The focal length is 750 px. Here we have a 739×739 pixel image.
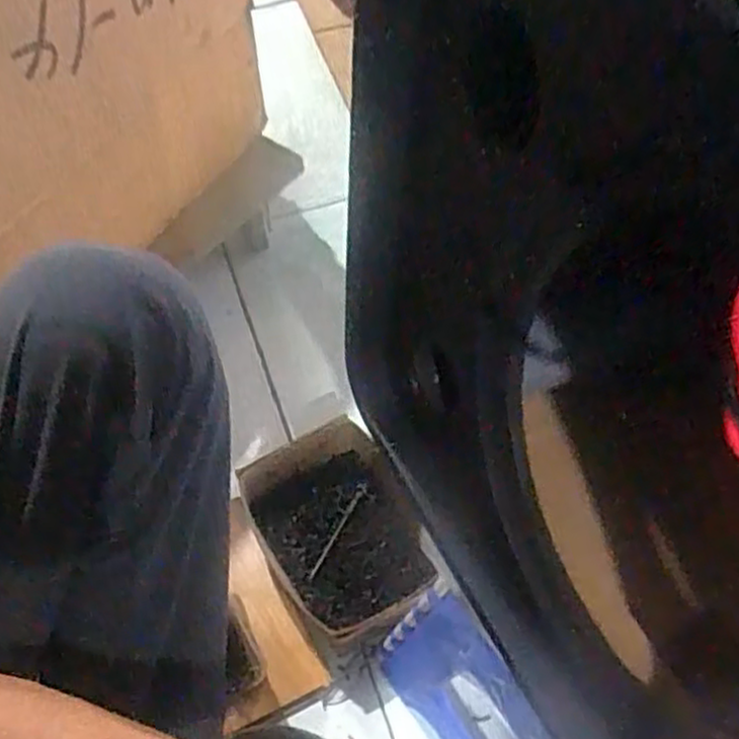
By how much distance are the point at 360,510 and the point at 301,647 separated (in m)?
0.138

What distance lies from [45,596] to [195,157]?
0.552 m

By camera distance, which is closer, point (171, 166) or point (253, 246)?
point (171, 166)

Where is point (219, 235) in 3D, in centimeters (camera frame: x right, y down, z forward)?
(-16.8, -13.7, 87.2)

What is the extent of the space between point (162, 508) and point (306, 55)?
2.935 ft

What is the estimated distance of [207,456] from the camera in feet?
1.369

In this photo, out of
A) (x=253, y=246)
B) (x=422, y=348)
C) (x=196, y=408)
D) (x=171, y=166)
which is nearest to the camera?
(x=422, y=348)

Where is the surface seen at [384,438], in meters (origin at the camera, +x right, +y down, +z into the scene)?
(0.006, 0.037, 0.374)

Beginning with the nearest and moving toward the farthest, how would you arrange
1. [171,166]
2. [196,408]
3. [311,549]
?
1. [196,408]
2. [311,549]
3. [171,166]

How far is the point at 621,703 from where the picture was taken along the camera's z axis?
0.998ft

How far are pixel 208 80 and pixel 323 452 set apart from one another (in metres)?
0.373

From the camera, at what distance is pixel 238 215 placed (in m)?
0.874

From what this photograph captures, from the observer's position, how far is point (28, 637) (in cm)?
37.1

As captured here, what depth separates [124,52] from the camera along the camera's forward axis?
680mm

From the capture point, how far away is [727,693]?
0.294 meters

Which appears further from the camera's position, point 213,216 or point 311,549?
point 213,216

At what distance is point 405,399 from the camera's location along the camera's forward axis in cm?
36.1

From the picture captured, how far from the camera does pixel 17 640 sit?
0.368 meters

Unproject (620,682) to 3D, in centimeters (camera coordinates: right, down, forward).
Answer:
(10.7, 13.5, 30.6)

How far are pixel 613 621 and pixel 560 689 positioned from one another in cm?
3.9

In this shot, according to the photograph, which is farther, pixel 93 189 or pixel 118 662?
pixel 93 189

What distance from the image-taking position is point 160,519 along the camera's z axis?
40.2 cm
